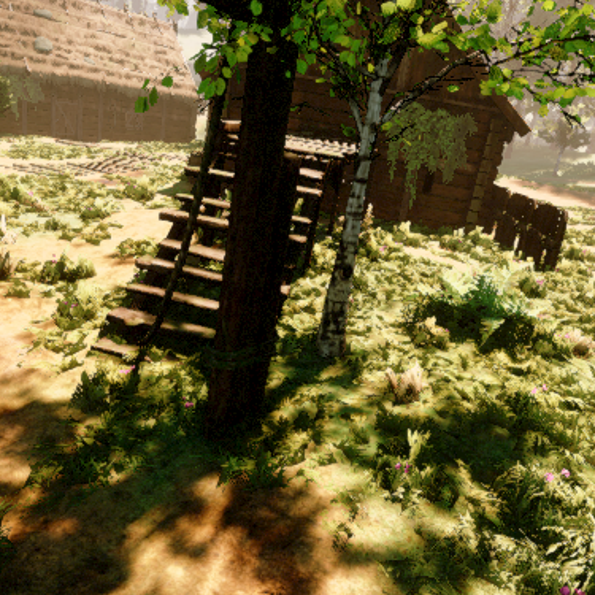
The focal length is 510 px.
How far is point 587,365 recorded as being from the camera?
567cm

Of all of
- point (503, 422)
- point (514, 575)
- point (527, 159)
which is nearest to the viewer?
point (514, 575)

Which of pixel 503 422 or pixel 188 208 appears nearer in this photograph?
pixel 503 422

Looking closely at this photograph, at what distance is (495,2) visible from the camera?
11.1 ft

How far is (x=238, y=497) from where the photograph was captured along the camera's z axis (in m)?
3.51

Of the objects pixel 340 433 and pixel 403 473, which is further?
pixel 340 433

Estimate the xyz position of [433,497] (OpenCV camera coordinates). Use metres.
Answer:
(0.94, 1.36, 3.50)

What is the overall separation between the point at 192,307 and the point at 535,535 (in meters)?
3.73

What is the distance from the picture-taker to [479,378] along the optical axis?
4.96 metres

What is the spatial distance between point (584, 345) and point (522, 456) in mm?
2491

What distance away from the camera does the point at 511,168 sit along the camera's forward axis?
43527mm

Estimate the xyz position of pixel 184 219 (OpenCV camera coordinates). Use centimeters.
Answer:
(-131, -93, 600)

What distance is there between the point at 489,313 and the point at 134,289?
4.14 meters

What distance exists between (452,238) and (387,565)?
10.0m

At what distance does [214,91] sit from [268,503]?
2604mm

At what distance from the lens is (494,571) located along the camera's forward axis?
9.92 ft

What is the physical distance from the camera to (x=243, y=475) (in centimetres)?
371

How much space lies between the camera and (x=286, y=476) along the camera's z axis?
12.1 feet

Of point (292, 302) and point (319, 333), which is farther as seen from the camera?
point (292, 302)

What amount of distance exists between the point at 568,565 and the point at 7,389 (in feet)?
14.9

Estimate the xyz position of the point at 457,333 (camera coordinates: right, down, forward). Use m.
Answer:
(1.87, 0.41, 5.85)

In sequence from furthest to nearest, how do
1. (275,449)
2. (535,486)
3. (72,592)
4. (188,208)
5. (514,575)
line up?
1. (188,208)
2. (275,449)
3. (535,486)
4. (514,575)
5. (72,592)

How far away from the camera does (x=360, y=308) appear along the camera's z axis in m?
6.22
